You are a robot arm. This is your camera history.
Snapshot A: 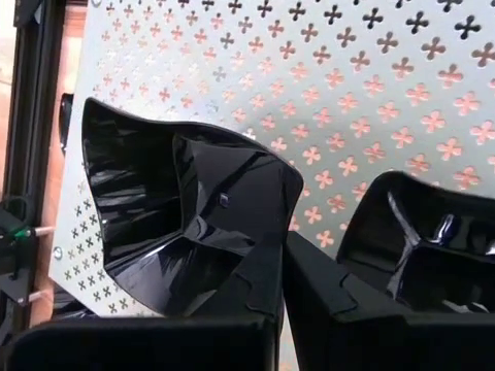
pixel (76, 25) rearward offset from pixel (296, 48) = 28.2cm
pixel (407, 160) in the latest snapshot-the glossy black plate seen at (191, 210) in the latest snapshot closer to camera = pixel (407, 160) in the latest snapshot
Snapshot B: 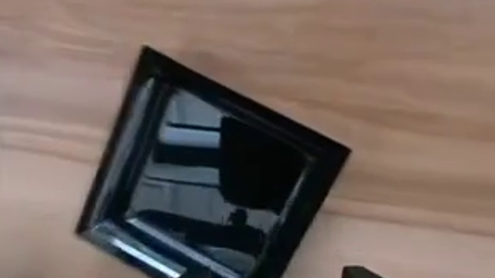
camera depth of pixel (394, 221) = 14.9cm
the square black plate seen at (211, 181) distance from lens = 15.6cm
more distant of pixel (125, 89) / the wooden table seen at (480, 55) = pixel (125, 89)
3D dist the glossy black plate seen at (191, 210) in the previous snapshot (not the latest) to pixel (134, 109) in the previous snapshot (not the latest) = 8.1cm
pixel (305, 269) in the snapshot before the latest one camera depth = 7.6cm
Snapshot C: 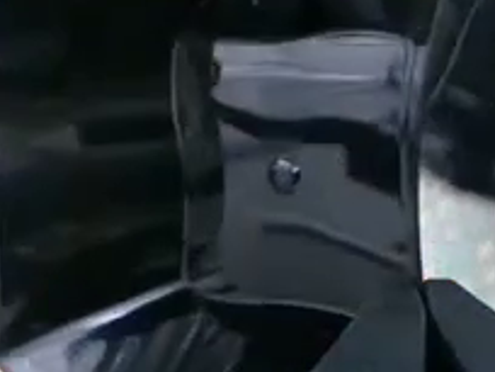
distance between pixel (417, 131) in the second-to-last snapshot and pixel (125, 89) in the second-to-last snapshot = 8.8cm
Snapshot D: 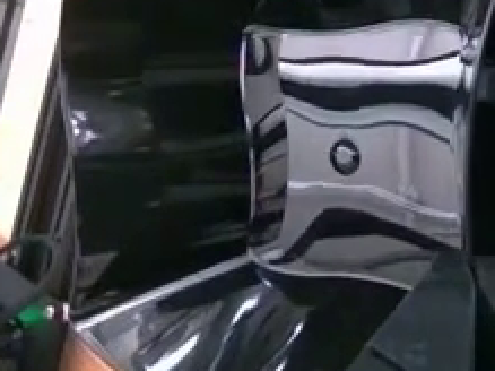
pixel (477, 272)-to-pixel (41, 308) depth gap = 45.7cm
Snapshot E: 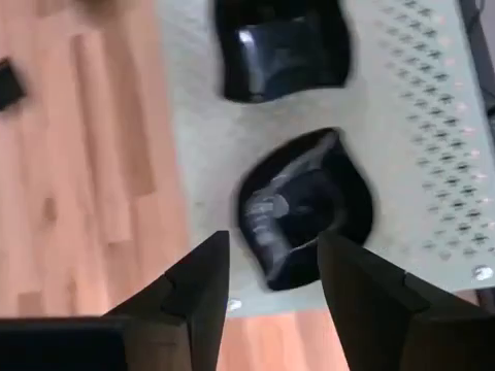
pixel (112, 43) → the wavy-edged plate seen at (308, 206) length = 35.6cm
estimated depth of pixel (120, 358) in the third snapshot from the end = 13.9cm
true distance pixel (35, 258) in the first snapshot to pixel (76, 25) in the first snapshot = 33.4cm
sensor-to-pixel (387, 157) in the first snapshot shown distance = 12.6cm
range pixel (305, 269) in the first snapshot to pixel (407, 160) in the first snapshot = 7.1cm
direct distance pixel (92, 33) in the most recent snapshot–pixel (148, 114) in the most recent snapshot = 14.0cm
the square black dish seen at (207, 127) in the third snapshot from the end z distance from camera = 14.0cm
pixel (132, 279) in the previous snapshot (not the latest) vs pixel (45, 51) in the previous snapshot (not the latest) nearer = pixel (132, 279) in the previous snapshot (not the latest)
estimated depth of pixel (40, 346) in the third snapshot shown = 14.0cm
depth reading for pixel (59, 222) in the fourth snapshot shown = 57.2cm
